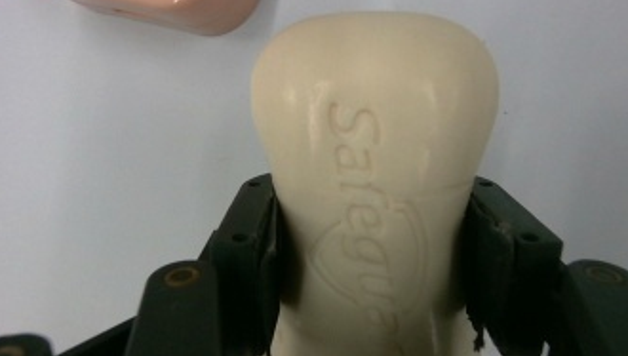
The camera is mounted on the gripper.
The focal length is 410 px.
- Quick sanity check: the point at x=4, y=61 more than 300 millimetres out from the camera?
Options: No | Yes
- No
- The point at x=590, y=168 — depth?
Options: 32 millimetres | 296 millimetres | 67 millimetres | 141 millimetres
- 141 millimetres
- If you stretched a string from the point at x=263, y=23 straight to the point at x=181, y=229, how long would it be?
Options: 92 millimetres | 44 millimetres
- 92 millimetres
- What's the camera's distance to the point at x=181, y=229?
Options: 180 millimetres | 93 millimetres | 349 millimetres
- 180 millimetres
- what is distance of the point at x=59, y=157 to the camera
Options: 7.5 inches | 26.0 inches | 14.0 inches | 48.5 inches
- 7.5 inches
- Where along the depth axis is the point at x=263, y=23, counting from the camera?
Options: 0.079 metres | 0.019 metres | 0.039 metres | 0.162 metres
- 0.162 metres
